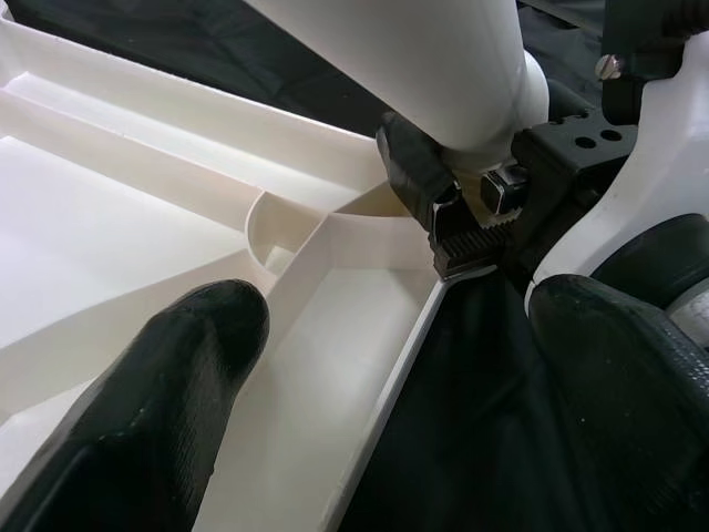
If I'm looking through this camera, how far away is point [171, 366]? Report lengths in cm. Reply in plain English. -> Its depth is about 6.4 centimetres.
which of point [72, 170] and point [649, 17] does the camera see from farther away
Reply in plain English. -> Point [72, 170] lies farther out.
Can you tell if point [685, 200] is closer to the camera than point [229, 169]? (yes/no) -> Yes.
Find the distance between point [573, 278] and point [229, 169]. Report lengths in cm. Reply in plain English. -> That's roughly 20.2 centimetres.
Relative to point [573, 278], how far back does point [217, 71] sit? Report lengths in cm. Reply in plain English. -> 25.7 centimetres.
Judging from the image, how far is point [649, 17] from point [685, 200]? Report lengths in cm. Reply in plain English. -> Best guess: 4.0 centimetres.
